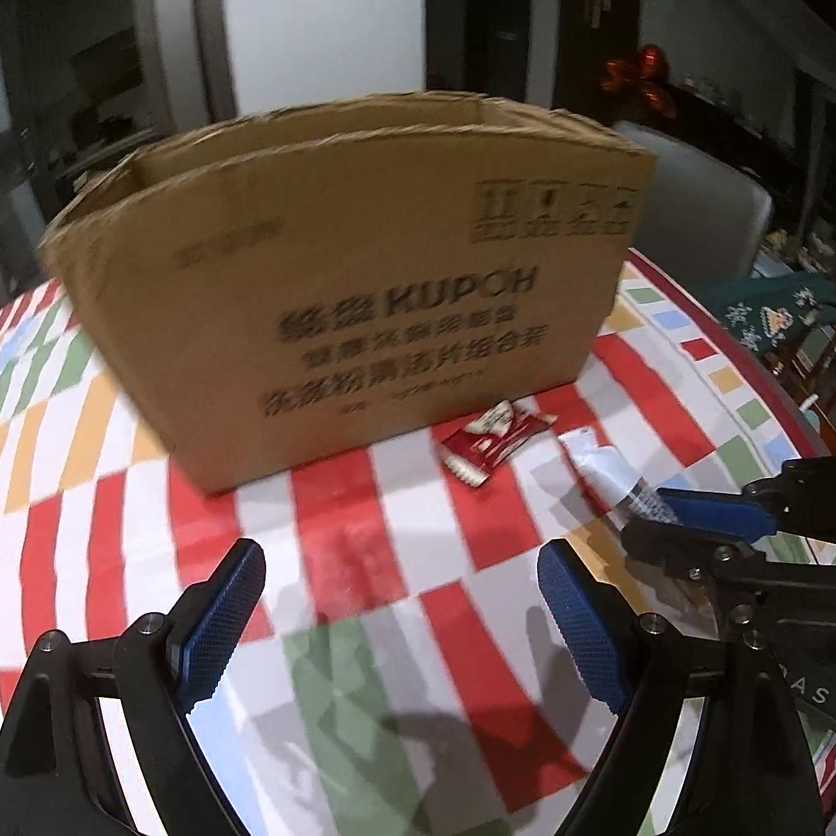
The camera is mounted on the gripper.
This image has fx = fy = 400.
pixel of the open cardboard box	(368, 309)
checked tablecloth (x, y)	(342, 534)
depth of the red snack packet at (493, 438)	193 mm
